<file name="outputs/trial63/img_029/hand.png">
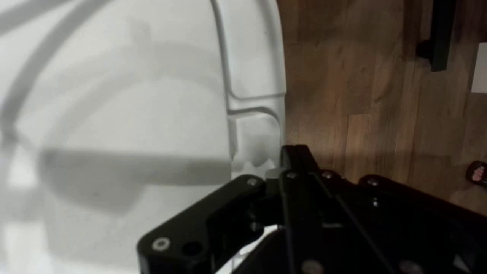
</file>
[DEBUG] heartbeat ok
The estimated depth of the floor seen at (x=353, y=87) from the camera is 94.6cm.
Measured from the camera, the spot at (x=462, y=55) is 114.5cm away.
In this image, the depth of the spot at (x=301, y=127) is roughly 89.0cm.
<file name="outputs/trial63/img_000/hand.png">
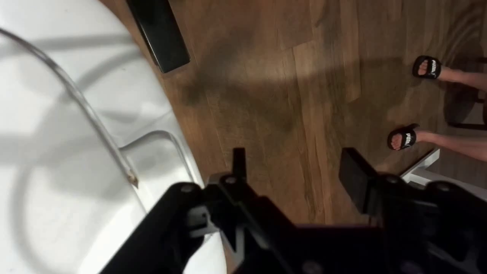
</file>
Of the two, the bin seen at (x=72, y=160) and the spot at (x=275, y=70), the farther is the spot at (x=275, y=70).
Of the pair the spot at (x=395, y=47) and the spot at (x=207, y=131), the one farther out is the spot at (x=395, y=47).
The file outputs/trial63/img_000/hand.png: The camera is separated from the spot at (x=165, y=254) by 8.3cm.
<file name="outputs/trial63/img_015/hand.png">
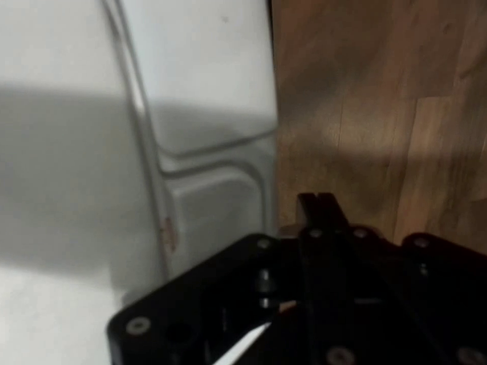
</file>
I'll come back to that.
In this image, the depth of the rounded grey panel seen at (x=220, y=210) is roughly 11.8cm.
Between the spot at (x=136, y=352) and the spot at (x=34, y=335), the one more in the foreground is the spot at (x=136, y=352).
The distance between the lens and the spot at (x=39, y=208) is 9.2cm.
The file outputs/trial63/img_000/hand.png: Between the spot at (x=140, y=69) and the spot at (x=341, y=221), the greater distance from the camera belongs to the spot at (x=341, y=221).
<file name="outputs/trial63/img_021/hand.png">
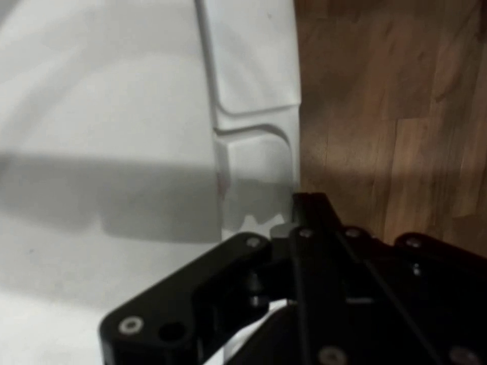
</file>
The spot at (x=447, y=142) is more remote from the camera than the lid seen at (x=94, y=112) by 89.8cm.
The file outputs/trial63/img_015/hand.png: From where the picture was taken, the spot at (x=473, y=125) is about 95.1cm away.
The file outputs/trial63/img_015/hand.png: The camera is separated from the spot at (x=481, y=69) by 89.1cm.
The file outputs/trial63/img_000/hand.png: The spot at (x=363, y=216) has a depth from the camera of 146.0cm.
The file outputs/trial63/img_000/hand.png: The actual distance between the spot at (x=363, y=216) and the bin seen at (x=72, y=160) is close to 154.6cm.
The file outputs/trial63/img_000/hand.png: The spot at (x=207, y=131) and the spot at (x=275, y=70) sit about 31.3cm from each other.
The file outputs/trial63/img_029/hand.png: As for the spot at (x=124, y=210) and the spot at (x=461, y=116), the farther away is the spot at (x=461, y=116).
